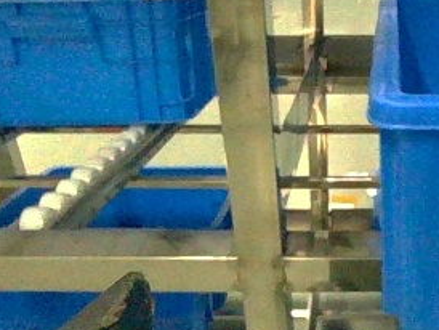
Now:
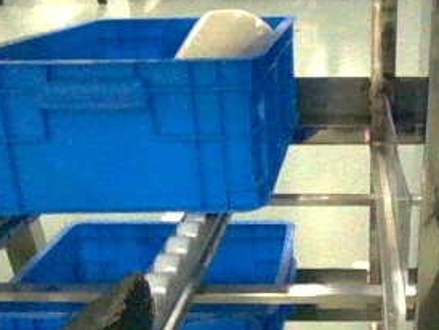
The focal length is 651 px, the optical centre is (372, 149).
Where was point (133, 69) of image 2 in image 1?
[83, 6]
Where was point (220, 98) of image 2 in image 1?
[152, 30]
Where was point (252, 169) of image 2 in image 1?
[179, 88]
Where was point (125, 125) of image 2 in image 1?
[78, 52]
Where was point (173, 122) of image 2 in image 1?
[116, 49]
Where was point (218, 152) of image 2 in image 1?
[152, 74]
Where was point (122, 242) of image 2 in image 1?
hidden
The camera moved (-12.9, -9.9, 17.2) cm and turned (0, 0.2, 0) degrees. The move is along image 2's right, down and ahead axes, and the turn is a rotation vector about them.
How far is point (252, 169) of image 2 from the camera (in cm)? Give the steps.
In image 1: (179, 88)
Lens distortion: small
Corrected for the turn = (179, 88) rotated by (0, -0.2, 0) degrees = (177, 88)
Shift in y = 88 - 169 = -81 px
Pixels from centre = 88 - 149 = -61 px
Depth = (focal length × move down - pixels from centre × move ahead) / shift = (651 × (-9.9) - (-61) × 17.2) / (-81) = (-6444.9 - (-1049.2)) / (-81) = -5395.7 / (-81) = 66.6 cm
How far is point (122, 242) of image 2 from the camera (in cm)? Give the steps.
In image 1: hidden, so can't triangulate
Estimated depth ≈ 118.2 cm
